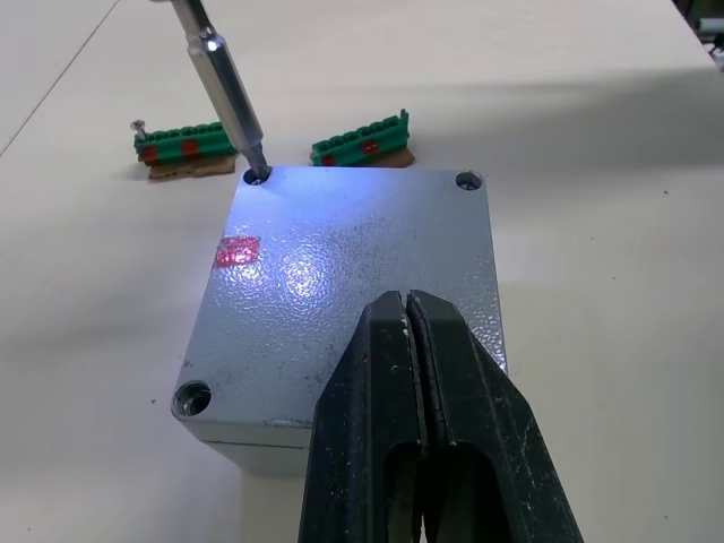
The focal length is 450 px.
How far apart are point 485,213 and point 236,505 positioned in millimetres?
106

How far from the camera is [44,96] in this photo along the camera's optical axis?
0.799 feet

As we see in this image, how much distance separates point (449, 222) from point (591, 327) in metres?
0.07

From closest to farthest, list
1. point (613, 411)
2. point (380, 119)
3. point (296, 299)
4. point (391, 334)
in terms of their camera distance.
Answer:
point (391, 334), point (296, 299), point (613, 411), point (380, 119)

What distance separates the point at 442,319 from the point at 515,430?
2.8 centimetres

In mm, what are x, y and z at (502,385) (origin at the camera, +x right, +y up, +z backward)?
(22, -18, -68)

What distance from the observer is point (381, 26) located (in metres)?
0.28

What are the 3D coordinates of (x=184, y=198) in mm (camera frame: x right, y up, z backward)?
(-79, 32, -198)

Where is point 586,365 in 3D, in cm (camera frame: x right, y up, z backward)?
(7.4, -3.1, -14.4)

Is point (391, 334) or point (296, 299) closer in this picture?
point (391, 334)

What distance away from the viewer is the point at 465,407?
6.1cm

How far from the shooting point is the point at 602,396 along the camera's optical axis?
0.452ft

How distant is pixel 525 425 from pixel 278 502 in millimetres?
88

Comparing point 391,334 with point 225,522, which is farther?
point 225,522

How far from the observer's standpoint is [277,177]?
12.7 centimetres

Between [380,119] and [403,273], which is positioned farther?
[380,119]

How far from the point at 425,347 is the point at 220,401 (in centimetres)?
4.5

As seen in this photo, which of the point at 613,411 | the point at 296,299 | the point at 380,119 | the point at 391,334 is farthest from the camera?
the point at 380,119

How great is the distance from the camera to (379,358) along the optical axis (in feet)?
0.24

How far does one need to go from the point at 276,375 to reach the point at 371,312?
2.4cm

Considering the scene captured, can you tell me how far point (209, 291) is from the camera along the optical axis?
10.7cm

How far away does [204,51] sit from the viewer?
111 mm

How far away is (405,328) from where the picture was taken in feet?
0.28
